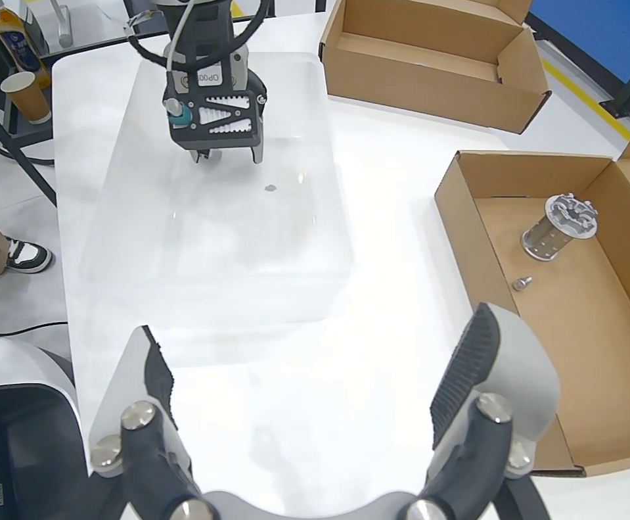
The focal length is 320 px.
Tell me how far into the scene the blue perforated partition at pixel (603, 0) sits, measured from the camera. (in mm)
1392 millimetres
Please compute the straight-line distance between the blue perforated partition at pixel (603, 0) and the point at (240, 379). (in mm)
2281 millimetres
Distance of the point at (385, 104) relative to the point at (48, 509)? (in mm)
853 millimetres
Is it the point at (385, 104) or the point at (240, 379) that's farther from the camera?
the point at (385, 104)
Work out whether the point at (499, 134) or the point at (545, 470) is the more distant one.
the point at (499, 134)
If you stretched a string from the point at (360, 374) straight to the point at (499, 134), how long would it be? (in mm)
434 millimetres
